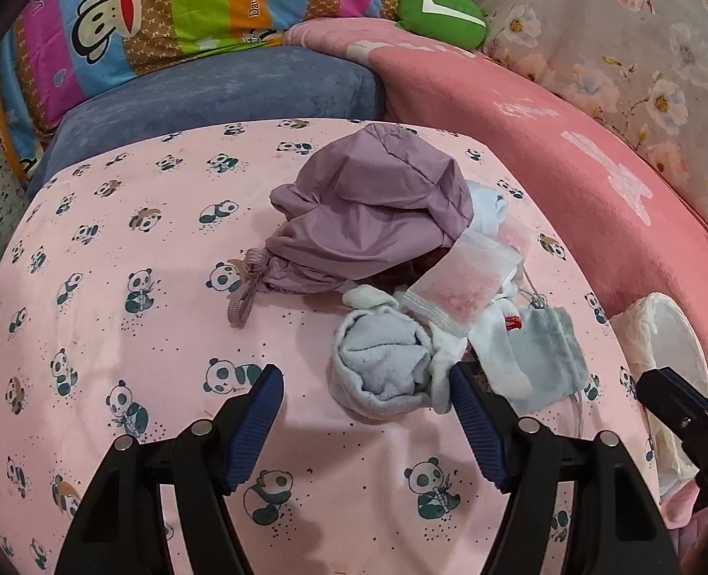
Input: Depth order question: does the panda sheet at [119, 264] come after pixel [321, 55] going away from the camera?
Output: no
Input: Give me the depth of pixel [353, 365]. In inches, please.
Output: 4.7 inches
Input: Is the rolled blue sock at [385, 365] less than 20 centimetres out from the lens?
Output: yes
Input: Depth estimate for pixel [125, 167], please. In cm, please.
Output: 24.5 centimetres
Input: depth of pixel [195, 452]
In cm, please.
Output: 6.3 centimetres
